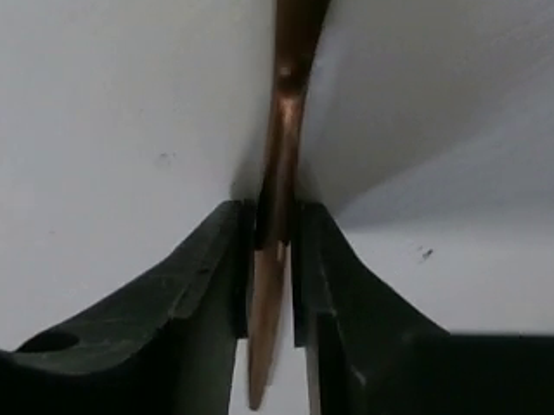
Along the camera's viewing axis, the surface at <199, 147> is 5.4 in out.
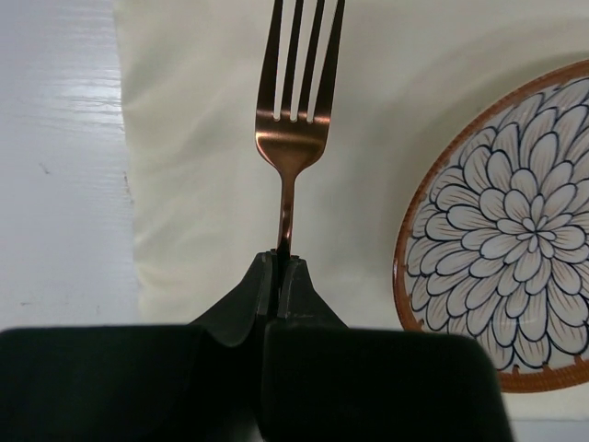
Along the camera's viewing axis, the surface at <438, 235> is 8.7 in out.
